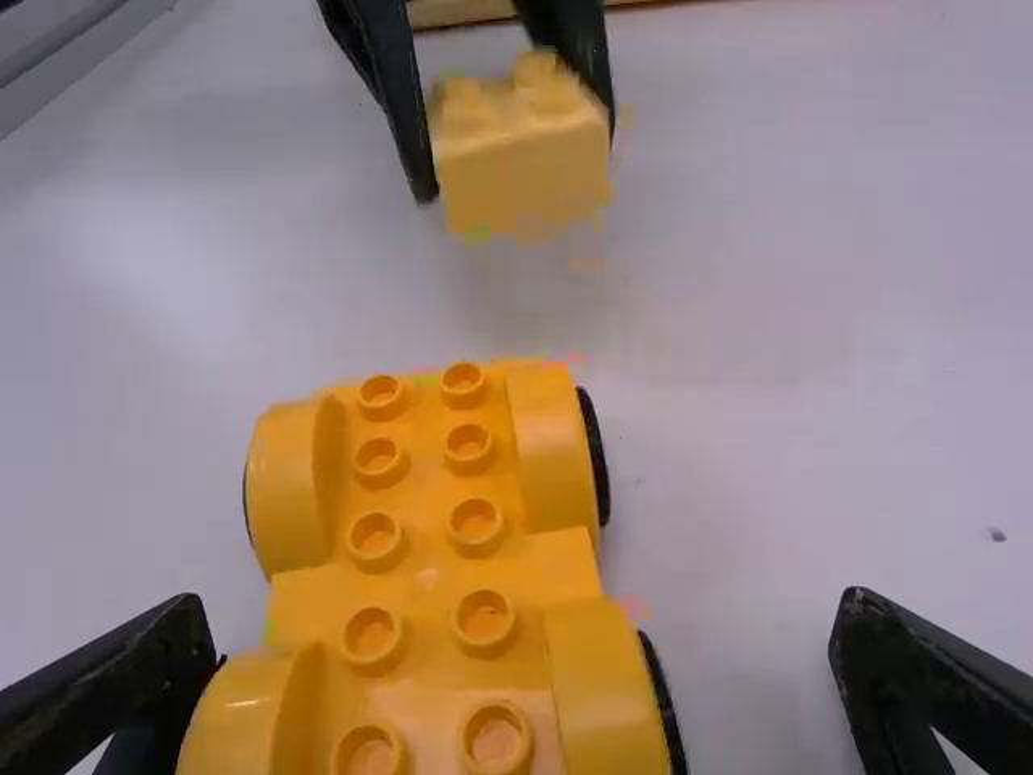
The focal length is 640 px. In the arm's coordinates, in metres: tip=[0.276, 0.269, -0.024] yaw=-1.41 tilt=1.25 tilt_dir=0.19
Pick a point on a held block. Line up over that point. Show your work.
Held block: pixel (520, 149)
Going straight down, the gripper lands at: (523, 627)
Offset right in the image ~ 0.003 m
Offset up in the image ~ 0.073 m
Image right, in the arm's axes = (cos(yaw), sin(yaw)) = (cos(-1.41), sin(-1.41)) = (0.160, -0.987)
Image up, in the arm's axes = (-sin(yaw), cos(yaw)) = (0.987, 0.160)
Move = offset right * image right + offset up * image up = 0.003 * (0.160, -0.987) + 0.073 * (0.987, 0.160) = (0.073, 0.009) m
Goal = tip + move = (0.276, 0.269) + (0.073, 0.009) = (0.349, 0.278) m
Length of the move = sqrt(0.073**2 + 0.009**2) = 0.074 m
Lined up before the move (within 0.02 m)? 0.074 >= 0.02, so no
